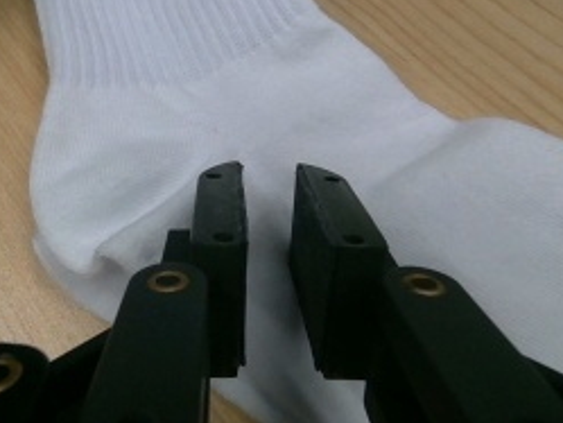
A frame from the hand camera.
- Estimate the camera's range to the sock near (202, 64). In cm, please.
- Roughly 12.4 cm from the viewpoint.
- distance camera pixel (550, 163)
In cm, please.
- Pixel (550, 163) sits about 10.8 cm away.
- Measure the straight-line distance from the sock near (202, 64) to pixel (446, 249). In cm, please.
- 7.3 cm
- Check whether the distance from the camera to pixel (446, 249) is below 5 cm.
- No
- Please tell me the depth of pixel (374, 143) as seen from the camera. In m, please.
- Its depth is about 0.114 m.
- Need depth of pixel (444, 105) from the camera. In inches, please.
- Roughly 5.4 in from the viewpoint.
